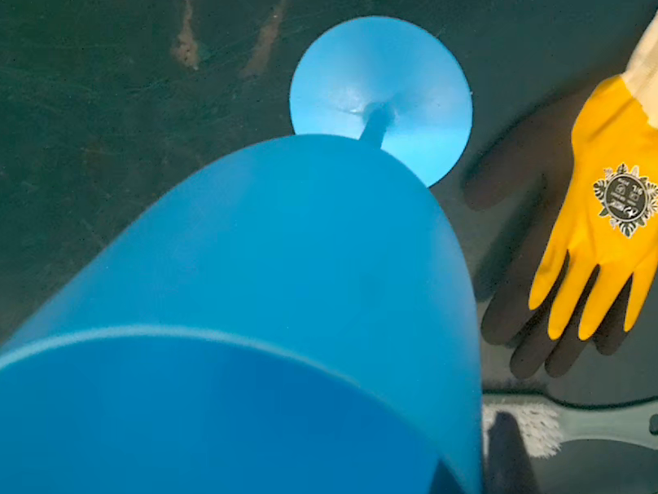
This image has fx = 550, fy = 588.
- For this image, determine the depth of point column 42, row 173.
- 37 centimetres
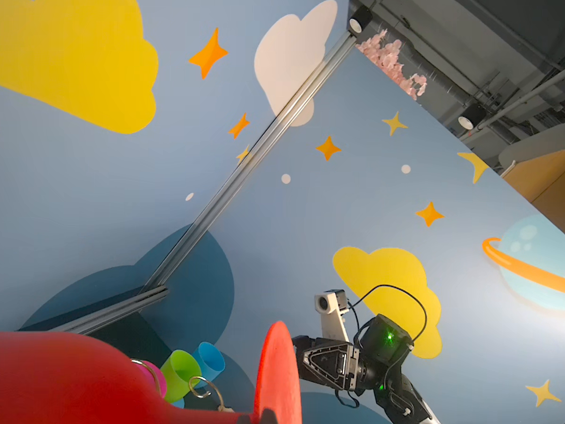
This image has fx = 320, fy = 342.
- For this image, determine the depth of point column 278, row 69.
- 66 centimetres
